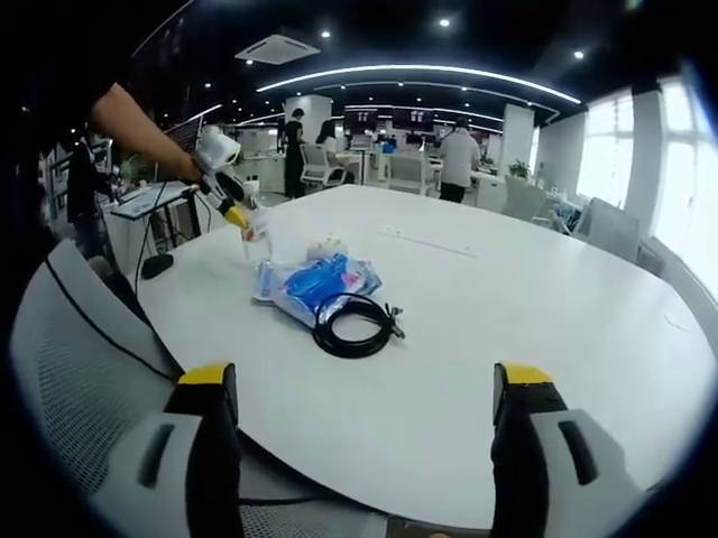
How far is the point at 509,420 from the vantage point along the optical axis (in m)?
0.059

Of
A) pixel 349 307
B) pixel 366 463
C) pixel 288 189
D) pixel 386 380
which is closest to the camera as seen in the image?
pixel 366 463

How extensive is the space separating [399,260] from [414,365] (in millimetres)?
285

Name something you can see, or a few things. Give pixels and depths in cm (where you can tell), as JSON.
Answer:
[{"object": "white worktop", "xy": [539, 325], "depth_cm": 33.3}, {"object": "coiled black cable", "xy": [357, 325]}, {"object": "grey mesh chair", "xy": [79, 370]}, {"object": "blue plastic packet", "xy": [320, 283], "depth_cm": 35.5}]

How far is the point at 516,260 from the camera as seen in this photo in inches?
22.20

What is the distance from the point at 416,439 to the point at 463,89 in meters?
5.843

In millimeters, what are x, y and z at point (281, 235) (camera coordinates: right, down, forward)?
(-226, -80, 620)

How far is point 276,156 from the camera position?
420.5 cm

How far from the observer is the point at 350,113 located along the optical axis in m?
3.360

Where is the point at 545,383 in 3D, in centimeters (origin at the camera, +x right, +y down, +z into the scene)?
(7.7, 5.0, 6.8)

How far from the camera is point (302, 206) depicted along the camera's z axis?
2.865 ft

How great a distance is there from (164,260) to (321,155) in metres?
2.829

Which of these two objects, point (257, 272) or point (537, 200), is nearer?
point (257, 272)

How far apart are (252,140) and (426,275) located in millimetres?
6140

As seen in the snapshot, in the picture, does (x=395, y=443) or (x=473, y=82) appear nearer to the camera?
(x=395, y=443)

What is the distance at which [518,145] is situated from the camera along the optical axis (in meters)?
4.111

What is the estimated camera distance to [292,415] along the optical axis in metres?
0.207

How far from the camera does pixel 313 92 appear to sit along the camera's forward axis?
16.172ft
